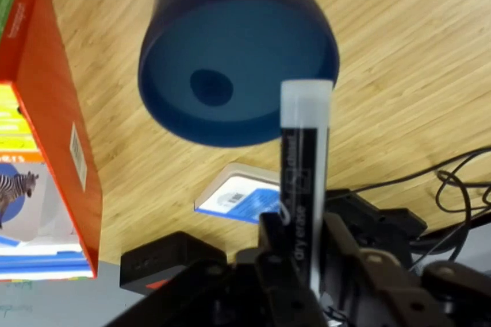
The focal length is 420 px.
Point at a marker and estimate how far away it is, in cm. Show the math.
Position in the image: (304, 93)
Endpoints: (280, 185), (325, 188)
Size in the image = √((325 - 280)² + (188 - 185)²) = 45 px
True size ≈ 1.6 cm
Distance = focal length · true size / size in the image = 420 · 1.6 / 45 = 14.9 cm
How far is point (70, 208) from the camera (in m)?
0.317
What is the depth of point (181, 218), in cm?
55.6
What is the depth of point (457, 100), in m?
0.388
